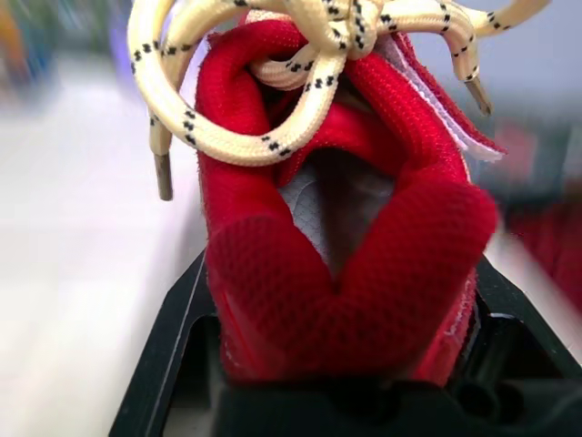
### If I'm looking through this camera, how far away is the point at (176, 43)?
6.2cm.

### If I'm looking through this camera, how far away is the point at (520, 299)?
6.8cm.

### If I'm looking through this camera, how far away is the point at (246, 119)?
6.3cm.

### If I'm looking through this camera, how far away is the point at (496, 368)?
6.6cm.

